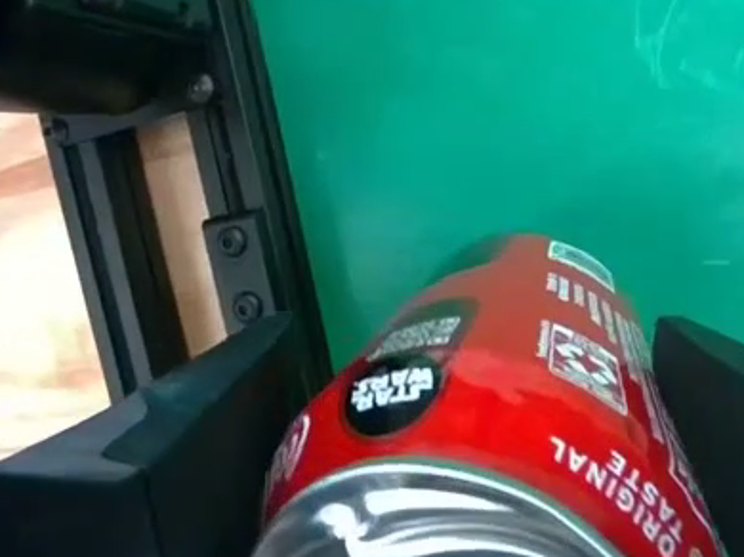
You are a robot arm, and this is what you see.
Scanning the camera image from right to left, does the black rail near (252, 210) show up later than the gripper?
Yes.

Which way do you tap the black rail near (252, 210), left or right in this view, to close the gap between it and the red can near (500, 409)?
Right.

